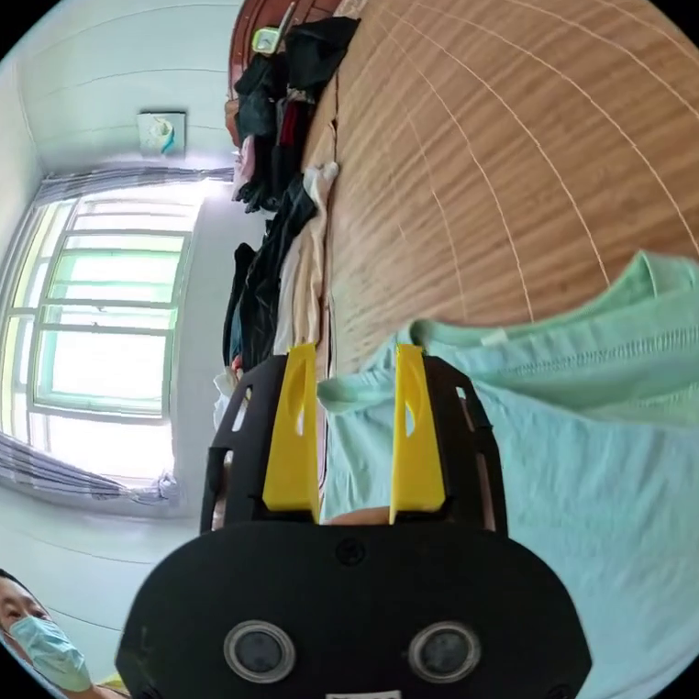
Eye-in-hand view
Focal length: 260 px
What is the true 3D distance from point (x=290, y=490) to point (x=470, y=329)? From point (x=290, y=490) to point (x=470, y=329) it is 18.1 centimetres.
Depth difference? point (x=470, y=329) vs. point (x=539, y=225). The depth gap between point (x=539, y=225) and the farther point (x=470, y=329) is 5.3 centimetres.
Say which is more distant from the camera: point (x=430, y=492) or point (x=168, y=270). Looking at point (x=430, y=492) and point (x=168, y=270), the one further back is point (x=168, y=270).
What's the distance between point (x=430, y=492) and point (x=168, y=270)? The vector from point (x=430, y=492) to point (x=168, y=270) has a length of 249.1 centimetres.
point (x=280, y=294) further from lens than point (x=290, y=490)
True or false? True.
